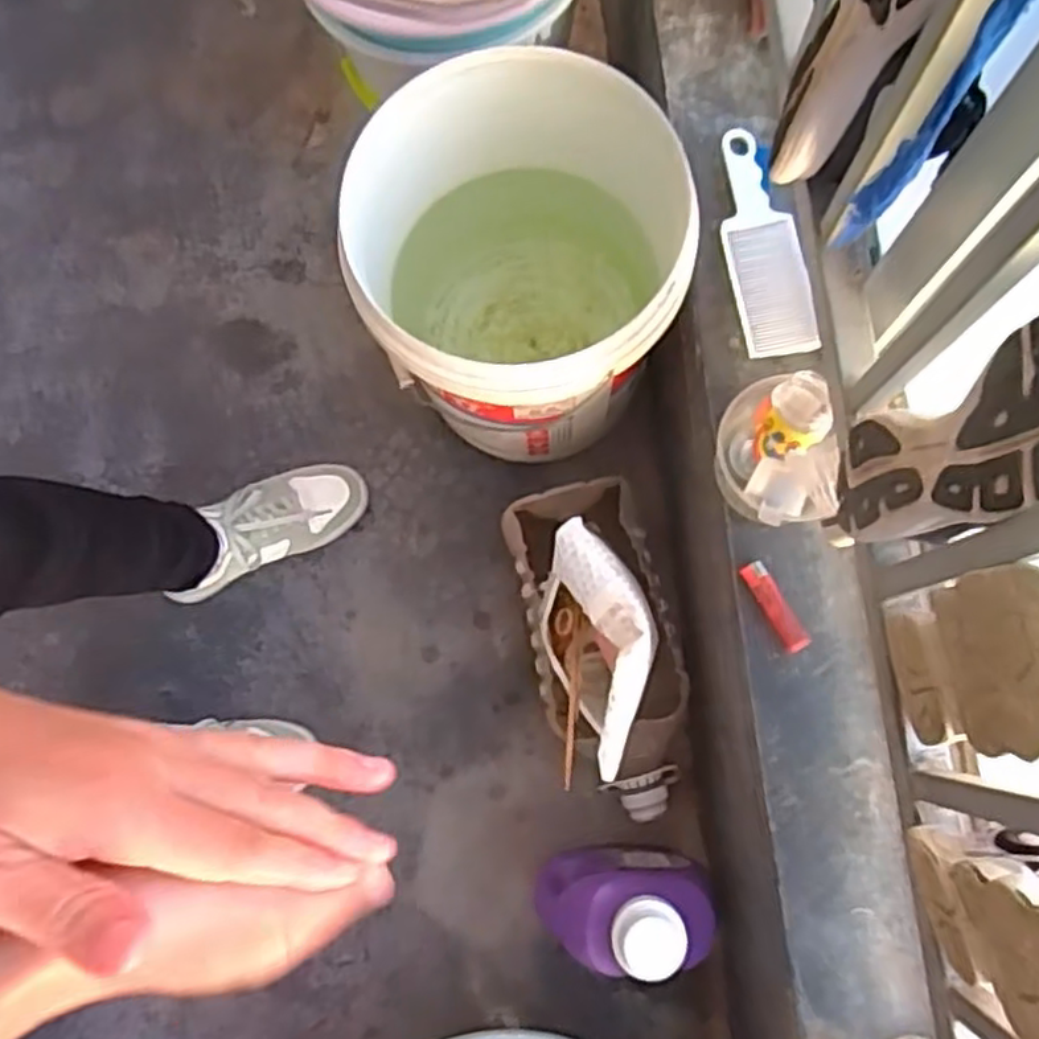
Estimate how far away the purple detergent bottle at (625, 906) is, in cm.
82.6
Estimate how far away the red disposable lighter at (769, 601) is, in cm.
72.6
